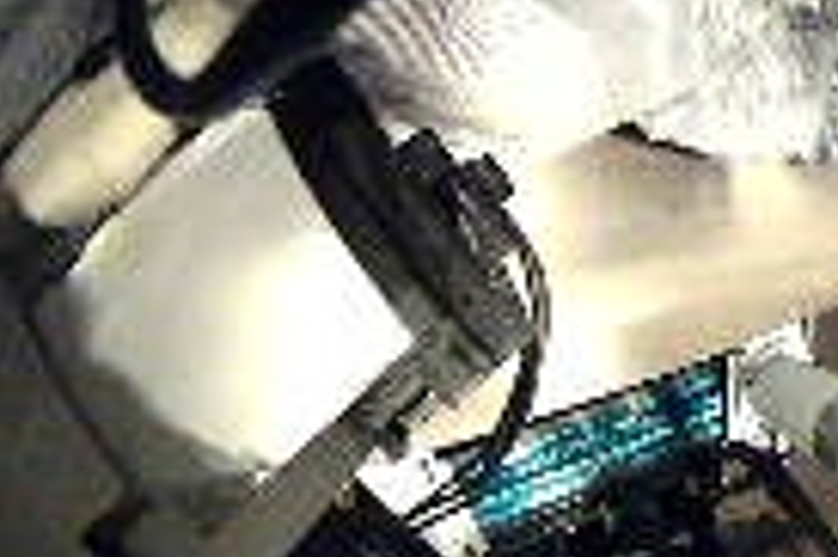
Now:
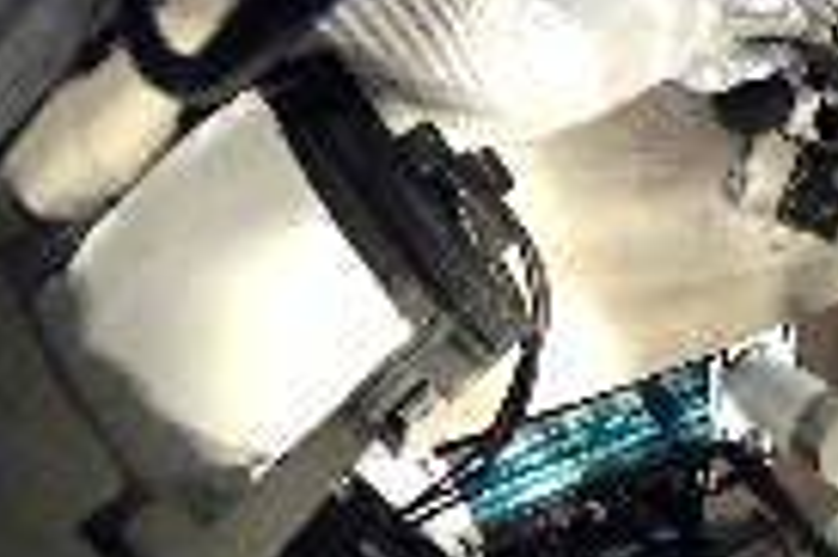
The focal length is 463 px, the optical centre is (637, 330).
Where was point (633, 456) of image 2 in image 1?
[647, 457]
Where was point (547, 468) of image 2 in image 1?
[554, 472]
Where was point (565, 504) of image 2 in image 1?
[574, 510]
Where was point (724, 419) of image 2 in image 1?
[741, 419]
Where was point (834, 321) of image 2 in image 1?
out of view
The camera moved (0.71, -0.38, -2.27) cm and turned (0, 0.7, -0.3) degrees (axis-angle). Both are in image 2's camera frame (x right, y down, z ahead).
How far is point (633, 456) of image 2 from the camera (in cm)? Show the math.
Match in image 1: (647, 457)
Lens distortion: small
Corrected for the turn = (647, 457) rotated by (0, -0.7, 0.3) degrees = (641, 457)
Disparity in x = 641 − 633 = 8 px, too small to triangulate
Depth by eye ≈ 55.6 cm
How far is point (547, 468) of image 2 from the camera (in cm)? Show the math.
Match in image 1: (554, 472)
Lens distortion: small
Corrected for the turn = (554, 472) rotated by (0, -0.7, 0.3) degrees = (547, 472)
Disparity in y = 472 − 468 = 4 px, too small to triangulate
Depth by eye ≈ 50.6 cm
